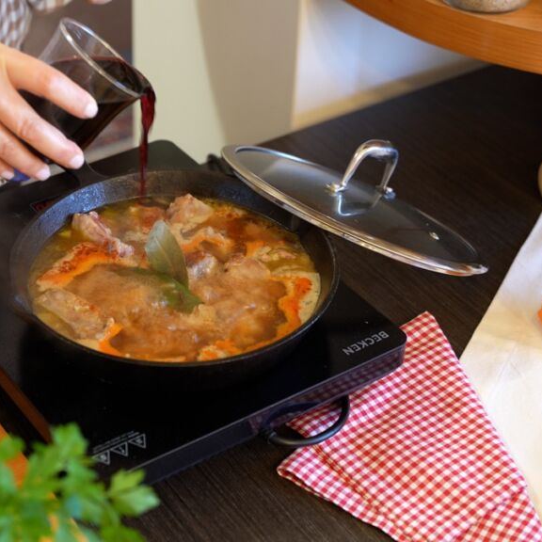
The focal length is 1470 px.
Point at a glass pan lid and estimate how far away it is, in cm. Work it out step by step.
Position in the image: (355, 205)
Endpoints: (221, 150), (486, 267)
Apparent span = √((486 − 221)² + (267 − 150)²) = 290 px
True span ≈ 24.1 cm
Distance = focal length × true span / apparent span = 1470 × 24.1 / 290 = 122.2 cm
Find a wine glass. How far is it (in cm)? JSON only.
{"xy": [82, 131], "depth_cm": 112.0}
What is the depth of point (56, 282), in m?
1.184
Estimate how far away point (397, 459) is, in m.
1.127
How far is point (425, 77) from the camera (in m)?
1.692
